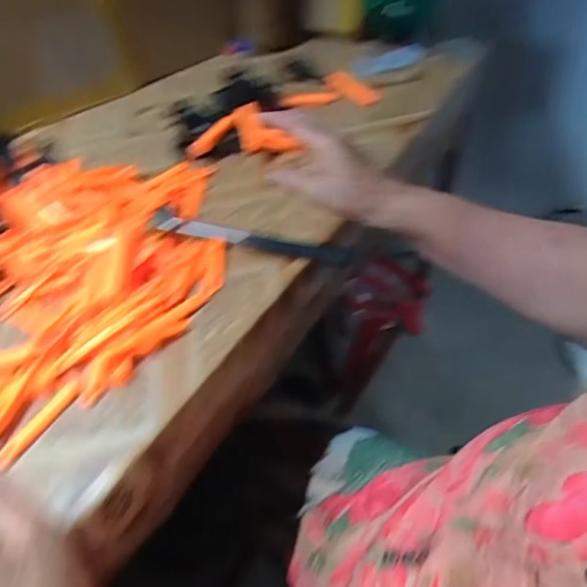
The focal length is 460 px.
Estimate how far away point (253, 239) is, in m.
0.45
